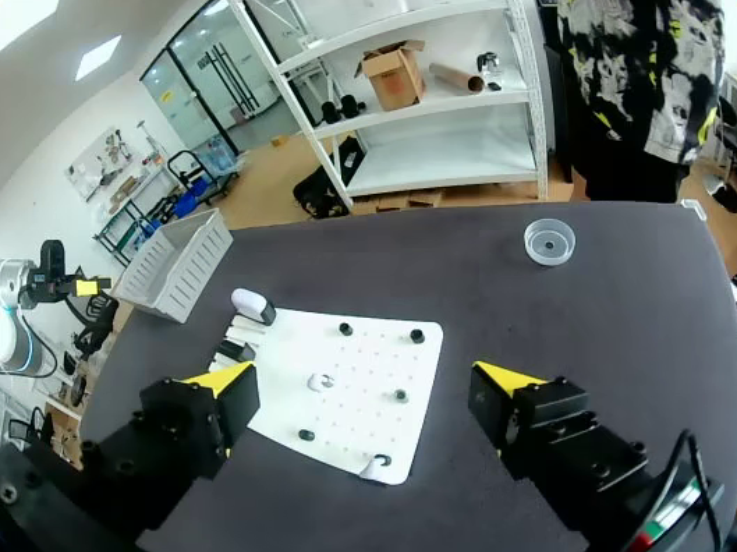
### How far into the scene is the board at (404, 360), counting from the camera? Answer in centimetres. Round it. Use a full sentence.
The depth of the board at (404, 360) is 28 centimeters.

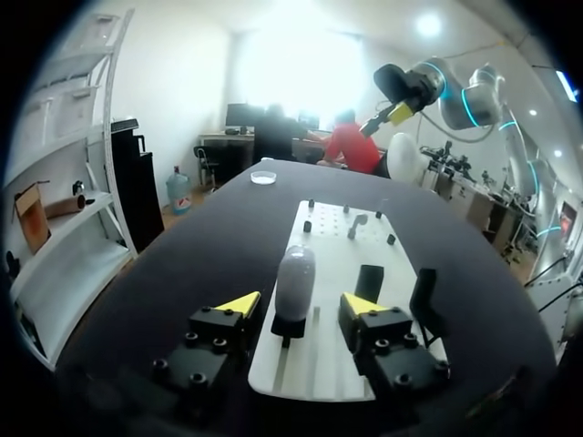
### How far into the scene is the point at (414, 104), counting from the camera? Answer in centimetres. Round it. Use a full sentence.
The depth of the point at (414, 104) is 22 centimeters.

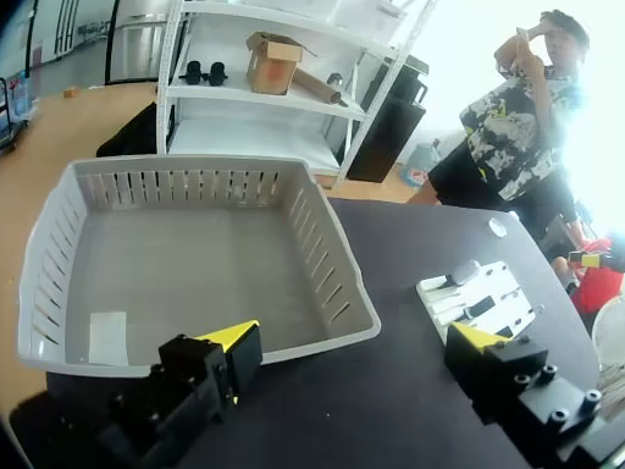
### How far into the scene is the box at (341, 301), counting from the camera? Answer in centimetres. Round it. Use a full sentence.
The depth of the box at (341, 301) is 25 centimeters.

